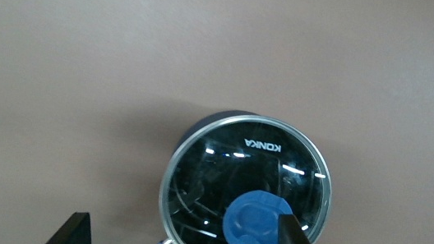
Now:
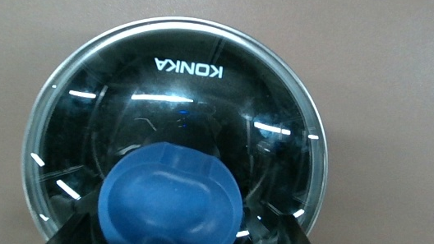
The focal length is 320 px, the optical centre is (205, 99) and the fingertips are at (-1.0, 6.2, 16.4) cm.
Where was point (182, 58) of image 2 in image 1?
[259, 140]
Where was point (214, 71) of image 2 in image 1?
[276, 147]
